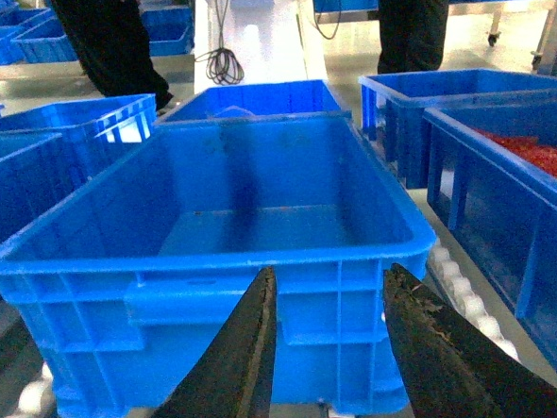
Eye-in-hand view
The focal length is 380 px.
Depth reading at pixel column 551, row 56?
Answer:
873 millimeters.
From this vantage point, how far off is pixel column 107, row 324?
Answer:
273 millimeters.
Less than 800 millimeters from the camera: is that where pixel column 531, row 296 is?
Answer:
Yes.
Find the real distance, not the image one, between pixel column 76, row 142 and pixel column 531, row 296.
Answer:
747 millimeters.
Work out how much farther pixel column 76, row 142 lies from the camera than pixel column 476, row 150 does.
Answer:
262 millimeters.
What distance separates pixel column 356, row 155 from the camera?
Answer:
504 millimeters.
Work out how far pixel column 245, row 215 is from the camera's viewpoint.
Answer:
671 millimeters.
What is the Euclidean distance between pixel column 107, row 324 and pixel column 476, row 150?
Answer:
428 millimeters.
